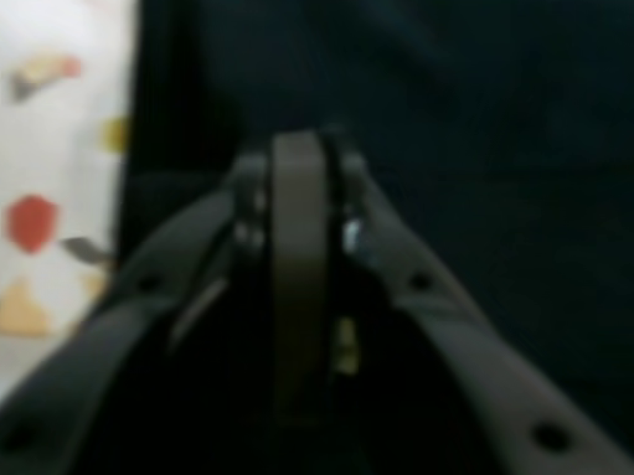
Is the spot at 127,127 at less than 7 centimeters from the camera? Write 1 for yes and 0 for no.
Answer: 0
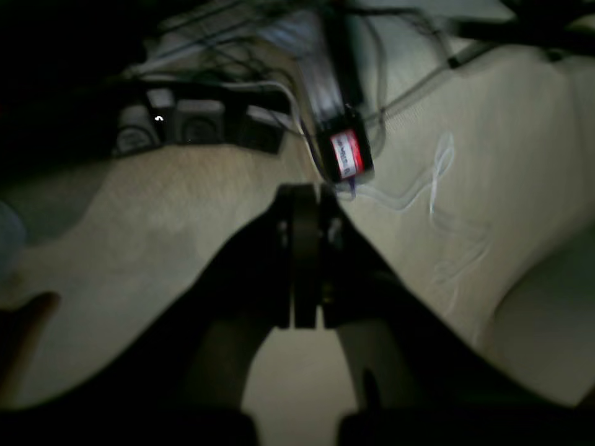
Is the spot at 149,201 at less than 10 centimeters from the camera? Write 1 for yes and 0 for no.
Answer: 0
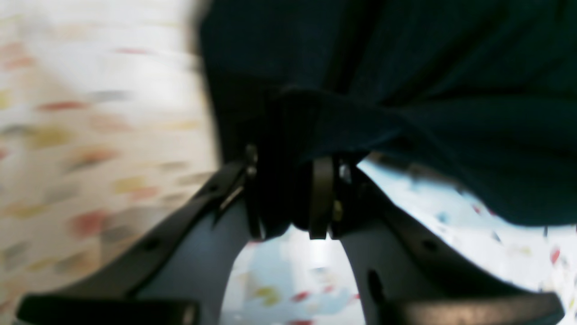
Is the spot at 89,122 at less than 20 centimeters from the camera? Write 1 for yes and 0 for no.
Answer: 1
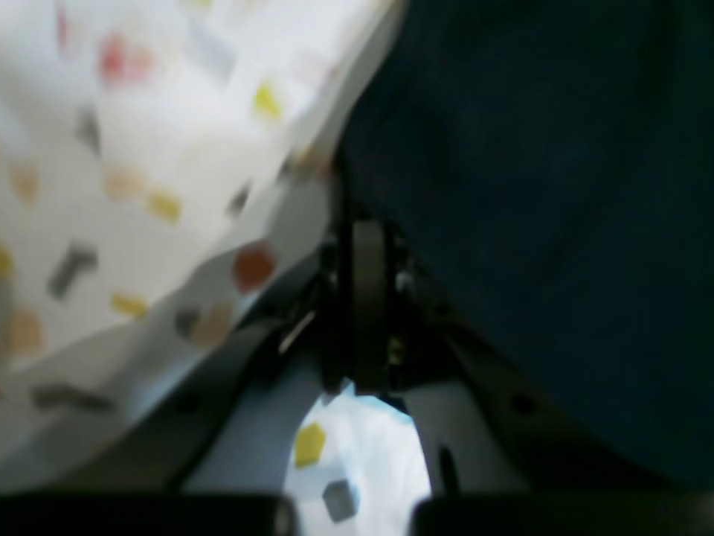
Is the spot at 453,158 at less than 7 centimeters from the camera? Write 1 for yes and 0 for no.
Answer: 0
